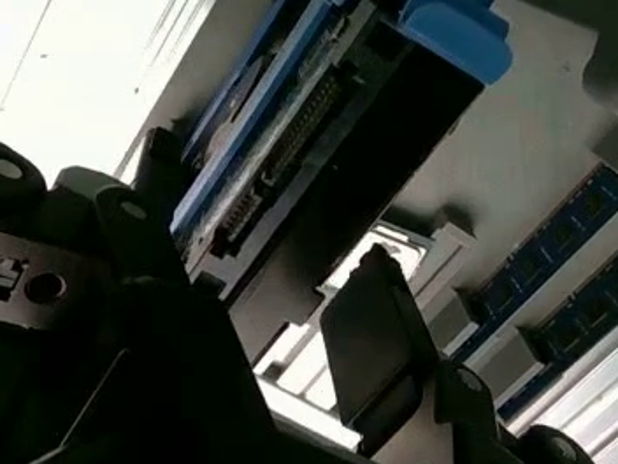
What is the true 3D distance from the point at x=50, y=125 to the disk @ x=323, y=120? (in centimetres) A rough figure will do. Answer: 19 centimetres
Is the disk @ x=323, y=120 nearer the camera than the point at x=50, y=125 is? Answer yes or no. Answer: yes
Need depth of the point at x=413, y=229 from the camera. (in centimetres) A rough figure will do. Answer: 29 centimetres
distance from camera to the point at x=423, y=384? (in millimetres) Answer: 124 millimetres
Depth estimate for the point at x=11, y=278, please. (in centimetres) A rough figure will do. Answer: 10 centimetres
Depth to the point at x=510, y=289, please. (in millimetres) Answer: 290 millimetres
